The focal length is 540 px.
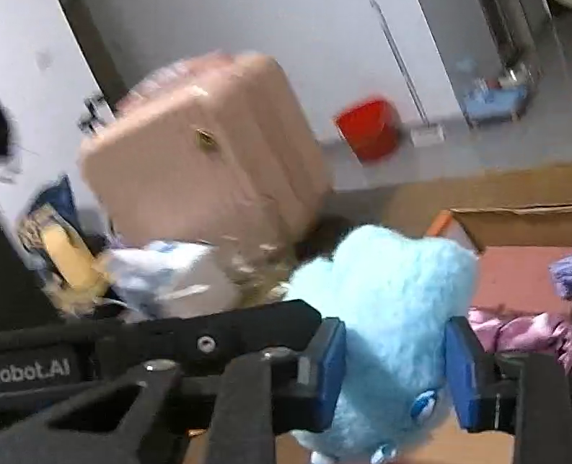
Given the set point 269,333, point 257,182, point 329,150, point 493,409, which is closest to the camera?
point 493,409

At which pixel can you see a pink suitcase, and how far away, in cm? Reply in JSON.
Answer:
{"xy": [205, 153], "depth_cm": 59.3}

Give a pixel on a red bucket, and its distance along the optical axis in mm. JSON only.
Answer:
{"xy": [366, 128], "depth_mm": 2917}

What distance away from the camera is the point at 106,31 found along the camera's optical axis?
4006mm

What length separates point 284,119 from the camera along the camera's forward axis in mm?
634

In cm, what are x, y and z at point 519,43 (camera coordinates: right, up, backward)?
(170.9, 142.1, -356.4)

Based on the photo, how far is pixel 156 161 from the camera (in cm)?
63.3

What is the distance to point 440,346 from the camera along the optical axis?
0.446ft

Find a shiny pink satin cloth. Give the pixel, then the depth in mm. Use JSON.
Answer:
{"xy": [515, 325], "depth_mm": 307}

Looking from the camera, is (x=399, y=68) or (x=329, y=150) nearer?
(x=399, y=68)

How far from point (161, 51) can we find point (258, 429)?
4043 millimetres

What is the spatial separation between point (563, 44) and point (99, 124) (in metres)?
3.070

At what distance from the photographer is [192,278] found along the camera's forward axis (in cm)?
57.7

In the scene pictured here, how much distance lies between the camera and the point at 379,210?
653mm

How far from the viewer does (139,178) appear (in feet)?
2.166

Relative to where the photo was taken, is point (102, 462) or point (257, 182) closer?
point (102, 462)

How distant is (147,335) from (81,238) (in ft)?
6.670

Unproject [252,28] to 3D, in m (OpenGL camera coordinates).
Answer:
(-0.240, 1.250, -3.171)

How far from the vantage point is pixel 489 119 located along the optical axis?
2689 millimetres

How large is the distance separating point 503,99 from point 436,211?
231.0 cm
